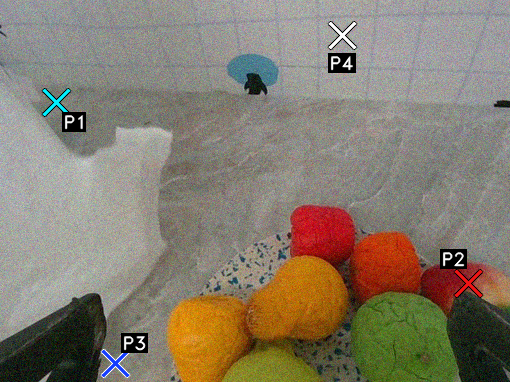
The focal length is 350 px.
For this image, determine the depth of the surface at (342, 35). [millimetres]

486mm

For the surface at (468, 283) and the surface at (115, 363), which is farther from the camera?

The surface at (115, 363)

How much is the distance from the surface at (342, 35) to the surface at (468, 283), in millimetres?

377mm

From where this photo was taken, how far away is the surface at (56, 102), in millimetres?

668mm

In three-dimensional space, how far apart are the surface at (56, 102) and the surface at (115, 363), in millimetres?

537mm

